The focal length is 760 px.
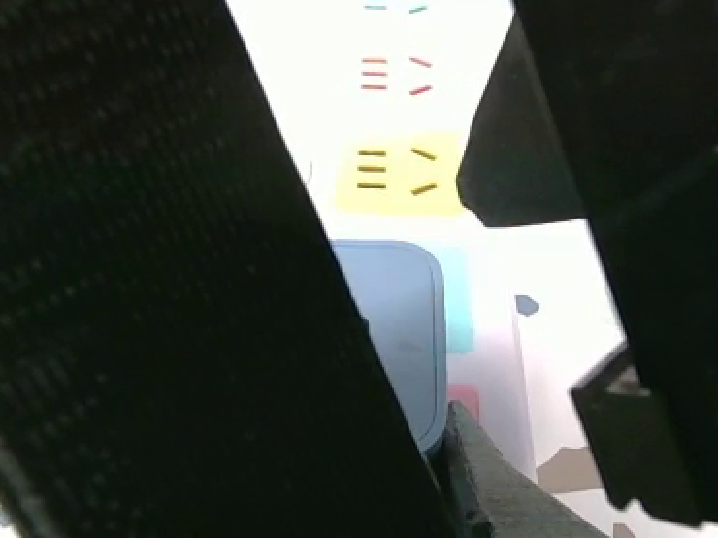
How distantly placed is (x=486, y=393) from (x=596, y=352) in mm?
33

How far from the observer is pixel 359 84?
0.845 ft

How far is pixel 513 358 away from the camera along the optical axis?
7.66 inches

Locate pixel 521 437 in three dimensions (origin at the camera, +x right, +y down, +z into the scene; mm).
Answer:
(39, 41, 181)

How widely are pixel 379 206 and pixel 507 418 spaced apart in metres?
0.07

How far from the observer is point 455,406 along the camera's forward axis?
0.14 m

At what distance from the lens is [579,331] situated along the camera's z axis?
0.20 meters

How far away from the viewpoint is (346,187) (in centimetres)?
22.8

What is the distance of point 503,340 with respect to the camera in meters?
0.20

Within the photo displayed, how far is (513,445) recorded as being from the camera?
0.18m

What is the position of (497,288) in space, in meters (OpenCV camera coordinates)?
(0.039, 0.005, 0.208)

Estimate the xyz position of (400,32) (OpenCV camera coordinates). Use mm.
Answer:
(15, -85, 276)

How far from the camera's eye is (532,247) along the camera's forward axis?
217 mm

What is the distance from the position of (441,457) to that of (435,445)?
0.044ft

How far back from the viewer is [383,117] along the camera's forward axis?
24.8cm
